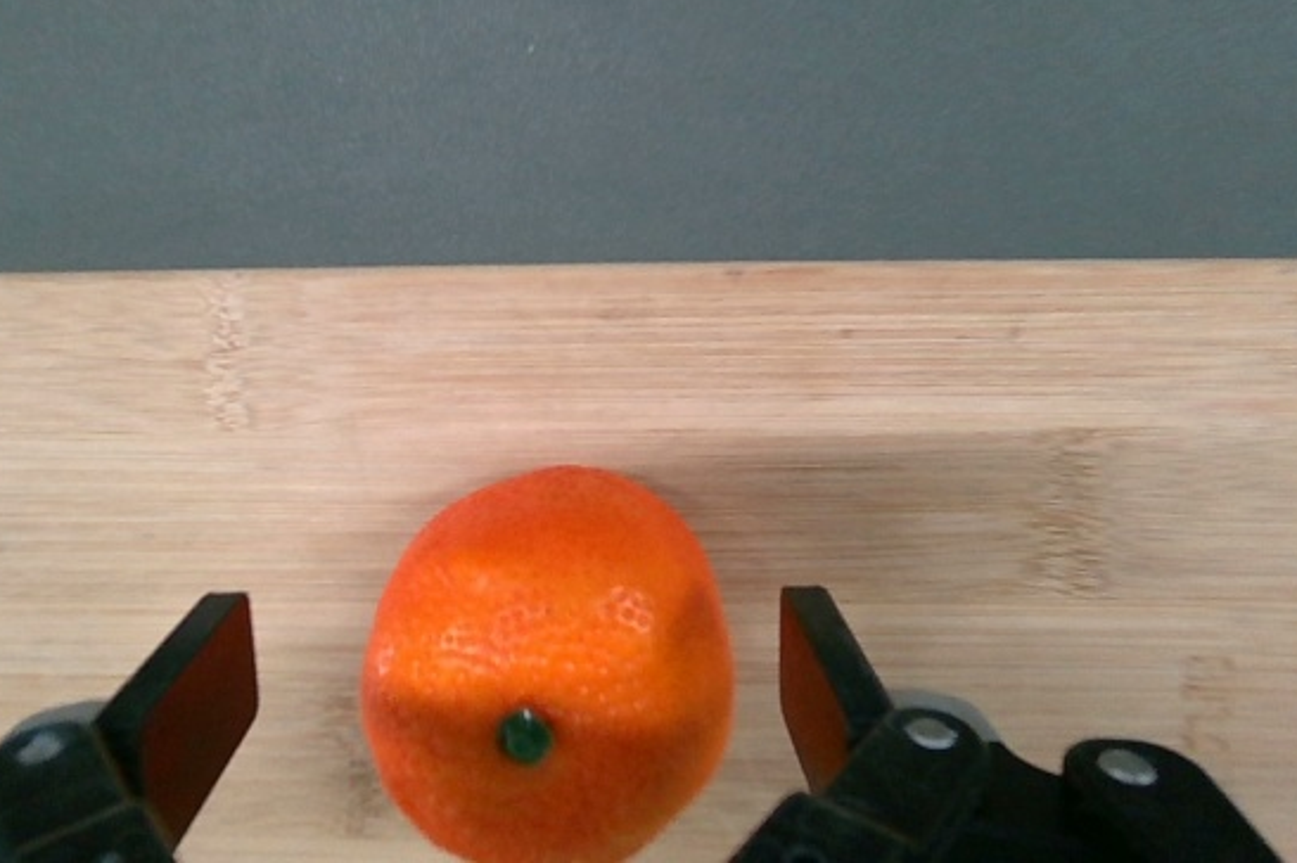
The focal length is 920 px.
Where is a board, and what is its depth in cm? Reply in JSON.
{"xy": [762, 390], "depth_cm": 19.7}
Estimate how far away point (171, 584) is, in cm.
20.7
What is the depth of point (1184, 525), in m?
0.195
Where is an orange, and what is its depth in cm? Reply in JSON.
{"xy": [548, 662], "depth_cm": 14.5}
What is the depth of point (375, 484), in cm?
20.3
